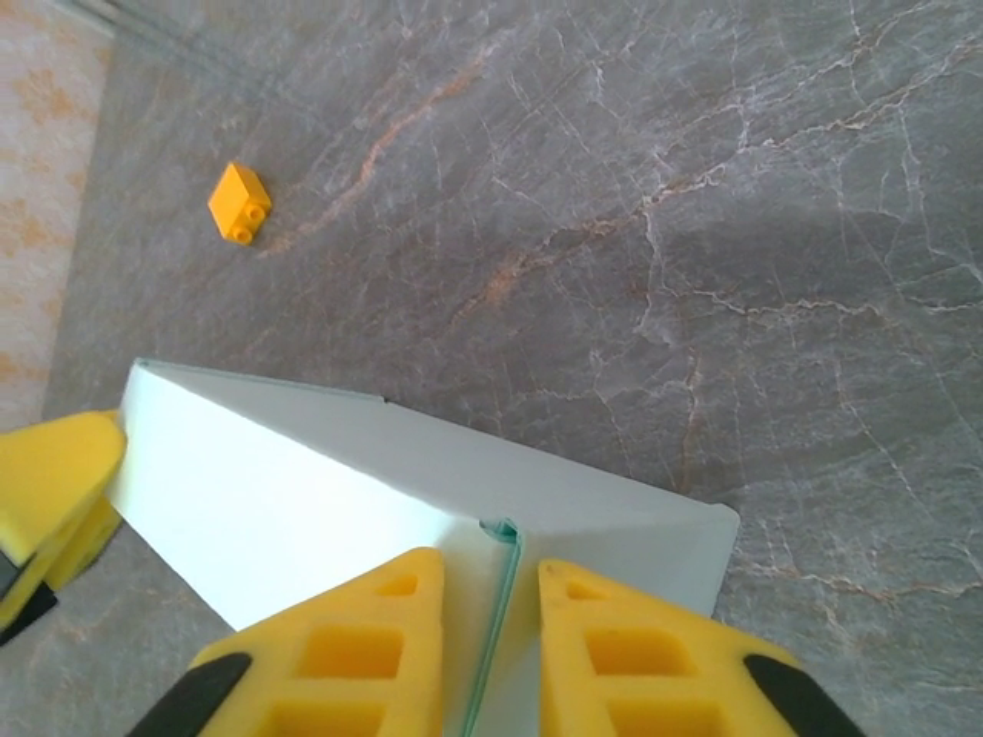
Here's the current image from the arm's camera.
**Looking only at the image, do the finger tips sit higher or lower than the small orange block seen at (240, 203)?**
lower

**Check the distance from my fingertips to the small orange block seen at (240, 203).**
28.2 centimetres

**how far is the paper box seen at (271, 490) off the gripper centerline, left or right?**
4.7 centimetres to the left

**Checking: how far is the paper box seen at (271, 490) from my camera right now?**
12.4 centimetres

